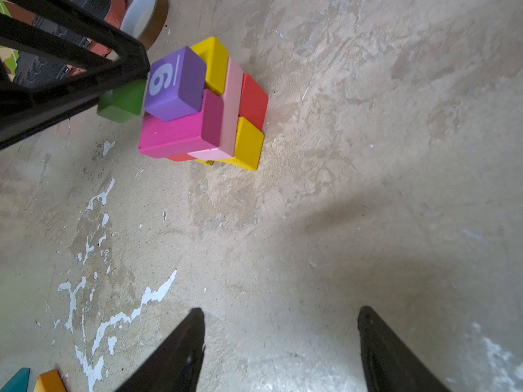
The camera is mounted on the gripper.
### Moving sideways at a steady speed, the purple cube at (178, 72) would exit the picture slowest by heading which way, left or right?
right

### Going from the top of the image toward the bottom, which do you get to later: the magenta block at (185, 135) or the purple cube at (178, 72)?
the magenta block

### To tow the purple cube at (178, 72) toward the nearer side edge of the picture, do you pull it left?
yes

